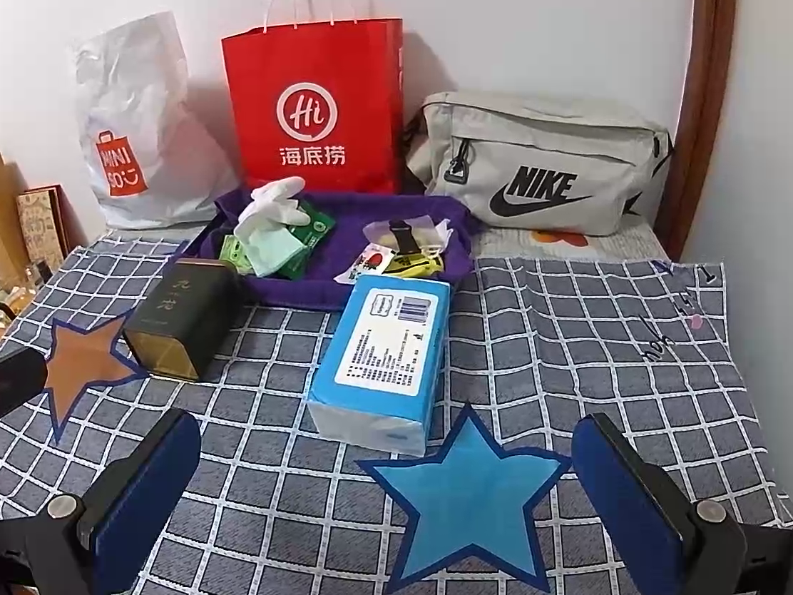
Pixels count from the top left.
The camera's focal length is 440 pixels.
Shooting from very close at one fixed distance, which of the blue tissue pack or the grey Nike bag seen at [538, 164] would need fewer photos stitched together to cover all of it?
the blue tissue pack
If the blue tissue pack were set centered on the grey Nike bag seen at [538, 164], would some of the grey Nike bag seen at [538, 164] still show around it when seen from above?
yes
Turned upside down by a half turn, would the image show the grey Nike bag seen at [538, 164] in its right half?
no
